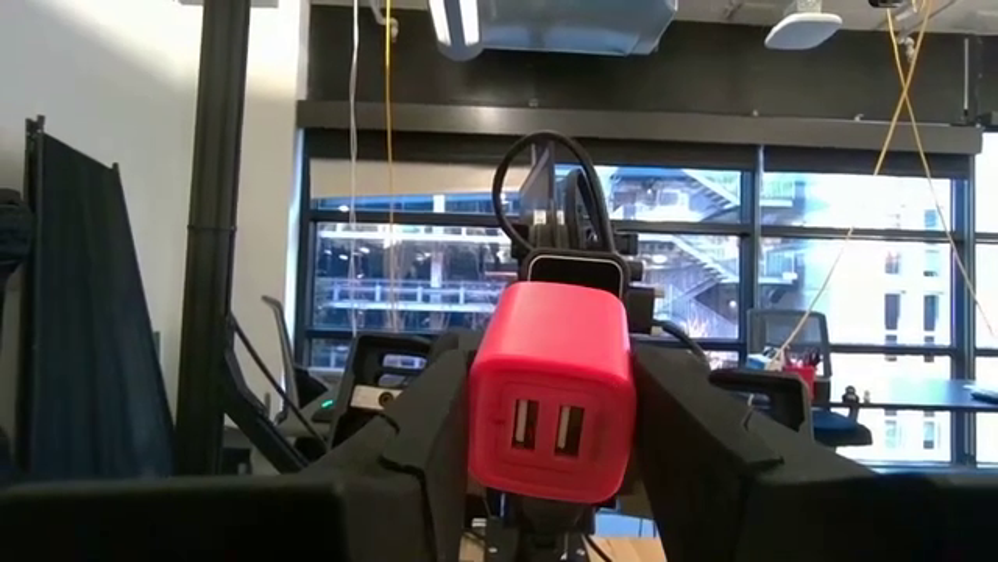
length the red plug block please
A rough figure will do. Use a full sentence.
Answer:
Physically, the red plug block is about 0.04 metres in length.
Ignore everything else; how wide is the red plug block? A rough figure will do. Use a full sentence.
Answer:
The physical width of the red plug block comes out to 0.03 metres.
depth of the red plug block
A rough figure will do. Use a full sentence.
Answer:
From where the picture was taken, the red plug block is about 0.09 metres away.
